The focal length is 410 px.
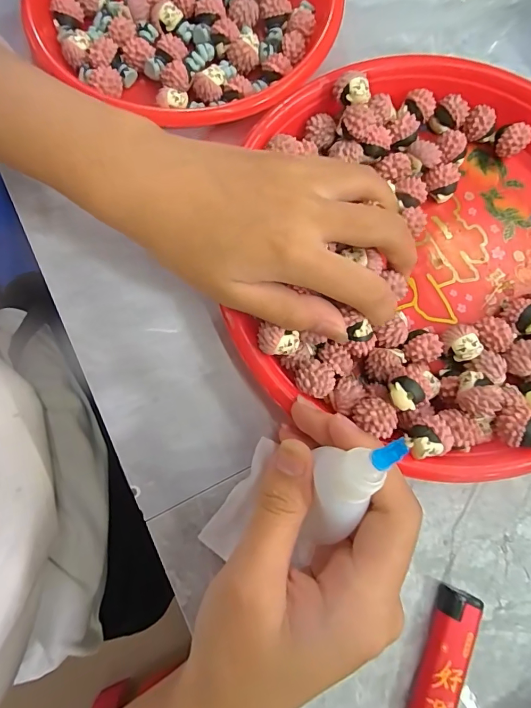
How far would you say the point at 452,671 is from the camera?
0.689ft

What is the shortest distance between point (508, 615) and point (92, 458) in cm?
29.9

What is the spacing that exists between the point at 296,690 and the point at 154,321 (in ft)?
0.574

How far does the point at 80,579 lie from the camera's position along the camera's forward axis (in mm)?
328

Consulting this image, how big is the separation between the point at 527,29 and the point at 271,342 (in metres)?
0.297

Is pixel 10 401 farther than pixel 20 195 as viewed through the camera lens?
Yes

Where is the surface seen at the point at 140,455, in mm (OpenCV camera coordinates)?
(-70, 52, 222)

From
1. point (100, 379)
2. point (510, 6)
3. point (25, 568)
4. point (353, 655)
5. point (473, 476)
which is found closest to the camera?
point (353, 655)

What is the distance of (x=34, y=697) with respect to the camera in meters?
0.360

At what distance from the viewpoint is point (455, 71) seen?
23.6 centimetres

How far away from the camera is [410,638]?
222mm

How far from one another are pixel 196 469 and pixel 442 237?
0.198 meters

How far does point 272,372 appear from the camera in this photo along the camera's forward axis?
0.206 metres

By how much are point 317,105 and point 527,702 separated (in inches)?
12.98

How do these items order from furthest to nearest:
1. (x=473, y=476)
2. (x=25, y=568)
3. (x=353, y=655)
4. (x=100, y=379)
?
1. (x=25, y=568)
2. (x=100, y=379)
3. (x=473, y=476)
4. (x=353, y=655)

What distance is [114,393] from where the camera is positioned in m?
0.227

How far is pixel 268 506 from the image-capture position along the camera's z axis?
0.536 ft

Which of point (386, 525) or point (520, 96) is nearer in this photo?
point (386, 525)

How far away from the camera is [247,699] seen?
0.155 metres

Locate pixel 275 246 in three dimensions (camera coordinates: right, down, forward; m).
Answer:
(0.003, -0.047, 0.166)

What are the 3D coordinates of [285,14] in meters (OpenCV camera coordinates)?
(0.011, -0.223, 0.245)

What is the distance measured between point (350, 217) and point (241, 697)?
18.5 centimetres

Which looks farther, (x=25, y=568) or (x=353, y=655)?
(x=25, y=568)
